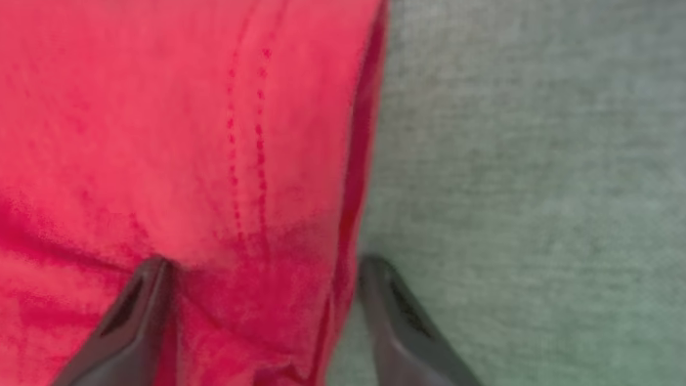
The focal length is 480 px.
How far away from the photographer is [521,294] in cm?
8.7

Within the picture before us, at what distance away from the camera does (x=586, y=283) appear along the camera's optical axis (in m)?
0.084

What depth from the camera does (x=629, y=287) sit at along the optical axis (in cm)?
8.3

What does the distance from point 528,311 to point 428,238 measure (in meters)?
0.021

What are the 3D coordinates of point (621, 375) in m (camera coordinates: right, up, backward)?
(0.046, -0.031, -0.085)

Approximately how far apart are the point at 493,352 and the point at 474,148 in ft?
0.121

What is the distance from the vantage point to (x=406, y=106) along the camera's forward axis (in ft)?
0.278

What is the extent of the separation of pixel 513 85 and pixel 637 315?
4.2 cm

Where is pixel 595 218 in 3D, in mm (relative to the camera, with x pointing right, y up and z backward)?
(39, -4, -82)

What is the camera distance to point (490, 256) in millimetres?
87

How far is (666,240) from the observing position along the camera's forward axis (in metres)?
0.080

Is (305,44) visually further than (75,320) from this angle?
No

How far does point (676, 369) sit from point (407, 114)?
0.060m

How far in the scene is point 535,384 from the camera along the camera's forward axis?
0.089 m

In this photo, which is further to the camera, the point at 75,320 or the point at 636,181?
the point at 75,320

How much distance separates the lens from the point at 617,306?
8.4 centimetres
